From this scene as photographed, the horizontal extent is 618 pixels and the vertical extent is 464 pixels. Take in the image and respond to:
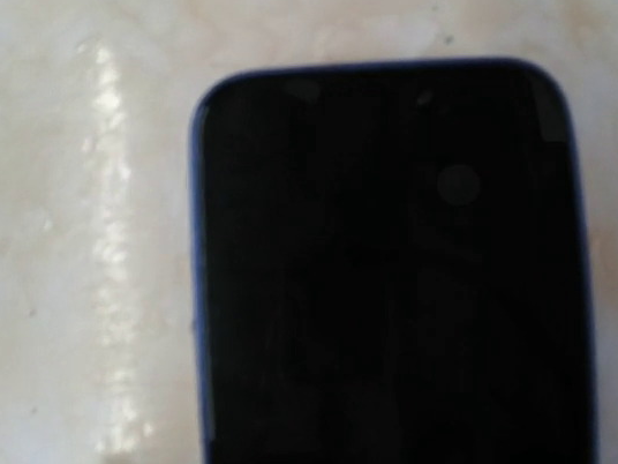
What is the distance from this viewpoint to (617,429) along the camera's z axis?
104 millimetres

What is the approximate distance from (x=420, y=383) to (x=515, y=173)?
42 millimetres

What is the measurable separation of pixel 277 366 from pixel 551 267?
5.3 cm

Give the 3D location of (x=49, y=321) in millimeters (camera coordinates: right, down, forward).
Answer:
(-52, 18, 112)

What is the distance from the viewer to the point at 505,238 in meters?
0.103

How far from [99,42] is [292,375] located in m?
0.080

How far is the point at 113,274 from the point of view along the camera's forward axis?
0.112m

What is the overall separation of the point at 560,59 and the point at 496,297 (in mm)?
53

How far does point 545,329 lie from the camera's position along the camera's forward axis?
0.101 metres

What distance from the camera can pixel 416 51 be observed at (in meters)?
0.116

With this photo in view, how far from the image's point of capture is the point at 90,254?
0.113m

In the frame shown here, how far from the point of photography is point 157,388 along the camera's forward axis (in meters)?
0.109

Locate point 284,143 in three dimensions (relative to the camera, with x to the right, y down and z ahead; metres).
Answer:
(-0.005, -0.016, 0.108)

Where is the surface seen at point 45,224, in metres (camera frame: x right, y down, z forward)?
(-0.054, -0.001, 0.114)

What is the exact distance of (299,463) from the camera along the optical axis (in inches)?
3.97

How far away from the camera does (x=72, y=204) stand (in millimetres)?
115

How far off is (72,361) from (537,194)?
0.311ft
